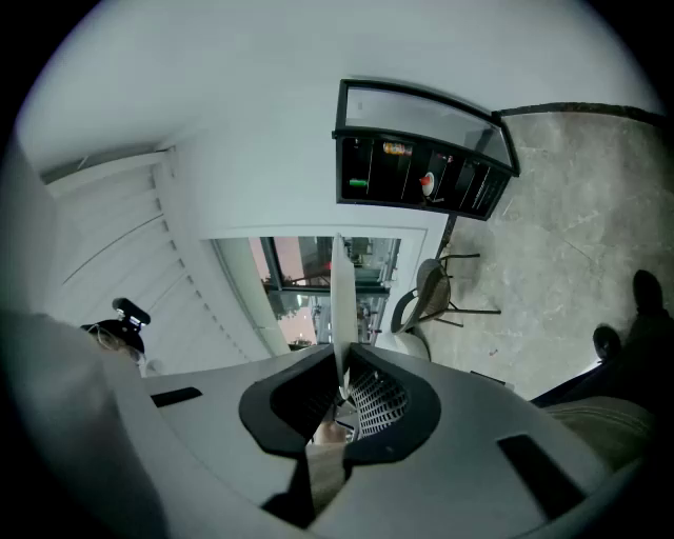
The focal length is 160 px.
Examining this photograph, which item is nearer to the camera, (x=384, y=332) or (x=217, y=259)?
(x=217, y=259)

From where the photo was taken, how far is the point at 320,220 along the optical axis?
1.261 metres

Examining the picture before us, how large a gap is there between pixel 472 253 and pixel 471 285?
0.244 m

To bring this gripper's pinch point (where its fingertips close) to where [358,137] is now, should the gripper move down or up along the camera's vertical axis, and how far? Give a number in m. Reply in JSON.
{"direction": "up", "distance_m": 0.605}

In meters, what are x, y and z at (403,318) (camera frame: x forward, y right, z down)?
(1.291, 0.499, 0.442)

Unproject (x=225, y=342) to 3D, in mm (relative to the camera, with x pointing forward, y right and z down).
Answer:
(2122, -1970, 1248)

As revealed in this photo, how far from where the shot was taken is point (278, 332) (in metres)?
2.553

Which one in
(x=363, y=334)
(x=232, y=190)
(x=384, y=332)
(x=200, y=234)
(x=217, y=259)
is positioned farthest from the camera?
(x=363, y=334)

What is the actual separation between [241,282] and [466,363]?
2.610 meters

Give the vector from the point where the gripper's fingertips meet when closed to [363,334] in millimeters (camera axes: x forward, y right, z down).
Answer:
(2580, 329, 1136)

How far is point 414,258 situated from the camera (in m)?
1.427

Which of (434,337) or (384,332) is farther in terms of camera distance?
(384,332)

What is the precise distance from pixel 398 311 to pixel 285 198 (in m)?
1.233

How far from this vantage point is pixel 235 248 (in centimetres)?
167.5

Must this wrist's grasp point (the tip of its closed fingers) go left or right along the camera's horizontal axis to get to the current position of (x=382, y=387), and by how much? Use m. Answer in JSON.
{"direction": "right", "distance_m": 0.026}

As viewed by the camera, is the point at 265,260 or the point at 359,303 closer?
the point at 265,260

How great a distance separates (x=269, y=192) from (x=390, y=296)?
68.89 inches

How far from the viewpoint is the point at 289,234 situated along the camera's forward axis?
1327mm

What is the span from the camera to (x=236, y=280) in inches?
76.50

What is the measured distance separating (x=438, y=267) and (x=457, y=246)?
0.550m

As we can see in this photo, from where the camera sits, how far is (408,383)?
0.195 ft

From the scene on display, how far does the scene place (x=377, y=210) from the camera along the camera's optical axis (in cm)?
119.2

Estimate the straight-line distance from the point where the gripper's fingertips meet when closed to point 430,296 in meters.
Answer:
0.807

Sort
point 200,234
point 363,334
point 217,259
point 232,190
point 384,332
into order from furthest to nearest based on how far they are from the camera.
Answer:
point 363,334 → point 384,332 → point 217,259 → point 200,234 → point 232,190

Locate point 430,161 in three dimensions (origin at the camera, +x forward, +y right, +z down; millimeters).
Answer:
(818, 524, -655)

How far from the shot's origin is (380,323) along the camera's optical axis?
2.362 meters

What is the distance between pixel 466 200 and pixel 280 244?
176.5 cm
